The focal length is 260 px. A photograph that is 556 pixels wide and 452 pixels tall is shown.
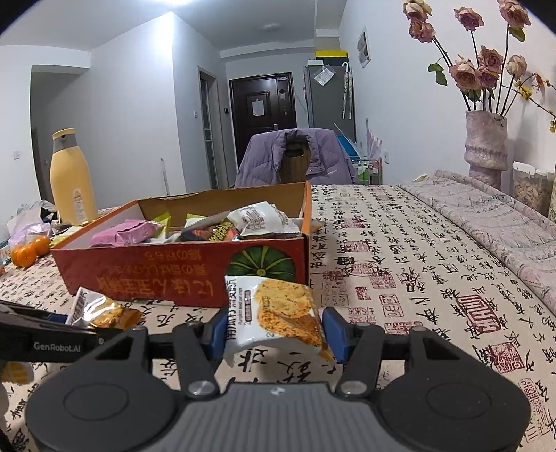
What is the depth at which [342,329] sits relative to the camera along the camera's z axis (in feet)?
0.318

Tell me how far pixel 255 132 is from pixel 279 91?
0.898 metres

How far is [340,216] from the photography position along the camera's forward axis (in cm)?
44.7

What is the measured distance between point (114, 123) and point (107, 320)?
10.827 feet

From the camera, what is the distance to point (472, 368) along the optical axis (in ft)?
0.171

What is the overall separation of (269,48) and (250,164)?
3.784 metres

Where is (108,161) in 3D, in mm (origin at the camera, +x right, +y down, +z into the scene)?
(-2140, -1123, 2594)

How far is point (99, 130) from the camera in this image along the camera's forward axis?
2422 mm

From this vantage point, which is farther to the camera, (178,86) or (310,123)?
(310,123)

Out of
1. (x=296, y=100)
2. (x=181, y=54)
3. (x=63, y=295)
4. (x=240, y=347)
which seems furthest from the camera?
(x=296, y=100)

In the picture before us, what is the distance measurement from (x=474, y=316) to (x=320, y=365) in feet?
0.486

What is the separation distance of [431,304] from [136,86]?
3.317 metres

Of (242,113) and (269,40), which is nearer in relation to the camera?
(269,40)

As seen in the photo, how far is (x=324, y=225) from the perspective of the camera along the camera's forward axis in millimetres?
410

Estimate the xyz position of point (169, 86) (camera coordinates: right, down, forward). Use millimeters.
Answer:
(-1196, -1803, 2217)

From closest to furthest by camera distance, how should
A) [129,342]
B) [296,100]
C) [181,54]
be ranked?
[129,342] → [181,54] → [296,100]

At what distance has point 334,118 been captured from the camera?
2700 millimetres

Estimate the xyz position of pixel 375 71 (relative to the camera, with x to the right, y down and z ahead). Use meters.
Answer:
(0.759, -1.416, 1.572)

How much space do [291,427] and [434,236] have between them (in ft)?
1.243

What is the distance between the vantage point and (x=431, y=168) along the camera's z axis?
3.409 ft

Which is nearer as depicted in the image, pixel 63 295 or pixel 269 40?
pixel 63 295

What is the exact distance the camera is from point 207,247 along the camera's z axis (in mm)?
203

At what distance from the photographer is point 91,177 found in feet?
8.800
